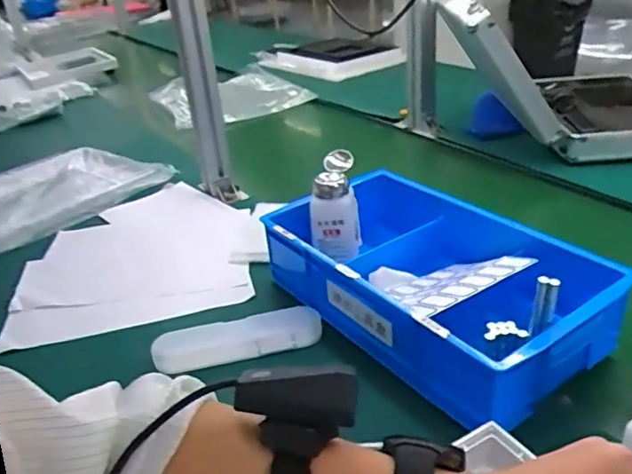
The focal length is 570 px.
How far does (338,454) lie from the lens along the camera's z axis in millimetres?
335

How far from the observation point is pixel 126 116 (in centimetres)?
140.4

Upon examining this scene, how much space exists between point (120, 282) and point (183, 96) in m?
0.791

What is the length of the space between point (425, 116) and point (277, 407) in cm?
92.3

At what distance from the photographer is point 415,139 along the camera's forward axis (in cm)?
114.5

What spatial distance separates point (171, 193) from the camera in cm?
95.8

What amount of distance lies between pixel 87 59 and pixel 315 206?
156.1 centimetres

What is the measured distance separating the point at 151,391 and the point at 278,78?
4.356 ft

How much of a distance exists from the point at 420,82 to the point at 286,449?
946mm

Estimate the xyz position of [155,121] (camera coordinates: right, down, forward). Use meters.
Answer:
(-0.384, -0.278, 1.370)

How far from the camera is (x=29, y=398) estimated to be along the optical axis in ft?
1.039

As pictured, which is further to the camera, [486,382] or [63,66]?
[63,66]

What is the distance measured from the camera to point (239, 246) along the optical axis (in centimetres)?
78.0

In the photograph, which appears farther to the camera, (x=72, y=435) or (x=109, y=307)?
(x=109, y=307)

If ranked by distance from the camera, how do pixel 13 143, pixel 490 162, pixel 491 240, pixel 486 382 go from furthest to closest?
pixel 13 143 → pixel 490 162 → pixel 491 240 → pixel 486 382

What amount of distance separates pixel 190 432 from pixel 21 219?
686 mm

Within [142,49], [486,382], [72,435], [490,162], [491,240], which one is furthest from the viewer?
[142,49]

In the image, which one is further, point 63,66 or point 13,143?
point 63,66

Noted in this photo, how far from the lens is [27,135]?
1375 mm

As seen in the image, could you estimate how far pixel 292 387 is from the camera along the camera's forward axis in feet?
1.063

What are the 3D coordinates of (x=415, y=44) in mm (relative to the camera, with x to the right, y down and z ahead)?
(193, -371, 1111)

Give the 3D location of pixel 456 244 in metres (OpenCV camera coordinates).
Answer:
(0.163, 0.009, 0.666)

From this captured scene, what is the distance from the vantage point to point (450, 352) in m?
0.460
